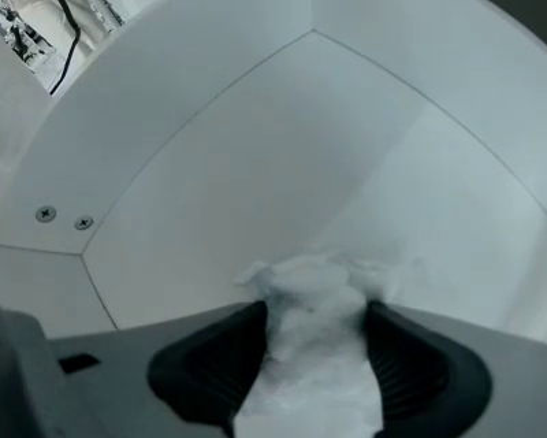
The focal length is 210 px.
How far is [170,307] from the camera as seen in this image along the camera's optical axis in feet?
0.42

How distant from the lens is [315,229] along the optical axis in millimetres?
114

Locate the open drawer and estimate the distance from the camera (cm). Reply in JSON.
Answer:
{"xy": [290, 107], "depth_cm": 12.8}

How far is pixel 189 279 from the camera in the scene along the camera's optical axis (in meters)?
0.13

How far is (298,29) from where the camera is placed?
0.428 feet

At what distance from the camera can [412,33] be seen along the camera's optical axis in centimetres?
7.7

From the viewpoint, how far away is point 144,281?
0.446 feet

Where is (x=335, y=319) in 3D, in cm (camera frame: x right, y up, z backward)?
(2.9, -5.1, -9.5)

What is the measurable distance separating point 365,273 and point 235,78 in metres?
0.16

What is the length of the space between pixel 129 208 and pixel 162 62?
0.340 feet

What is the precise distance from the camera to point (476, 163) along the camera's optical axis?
0.09m

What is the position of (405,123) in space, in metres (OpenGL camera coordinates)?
(0.084, 0.062, -0.108)

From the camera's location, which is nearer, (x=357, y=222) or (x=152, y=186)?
(x=357, y=222)

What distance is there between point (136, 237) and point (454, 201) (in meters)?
0.21

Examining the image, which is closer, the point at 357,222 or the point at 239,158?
the point at 357,222

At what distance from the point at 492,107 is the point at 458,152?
0.121 ft

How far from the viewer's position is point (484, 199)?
0.09 meters
